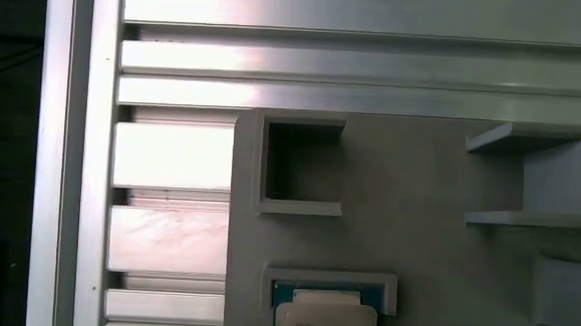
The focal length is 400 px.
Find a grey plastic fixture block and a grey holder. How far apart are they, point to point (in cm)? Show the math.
Grey plastic fixture block: at (578, 298), depth: about 15.6 cm
Grey holder: at (560, 169), depth: about 15.8 cm
Offset across the image: about 5.2 cm
Depth offset = 15.8 - 15.6 = 0.2 cm
Straight-line distance = sqrt(offset across the image^2 + depth offset^2) = sqrt(5.2^2 + 0.2^2) = 5.2 cm
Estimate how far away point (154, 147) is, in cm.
19.1
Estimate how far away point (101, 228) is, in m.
0.189
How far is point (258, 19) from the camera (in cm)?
19.3
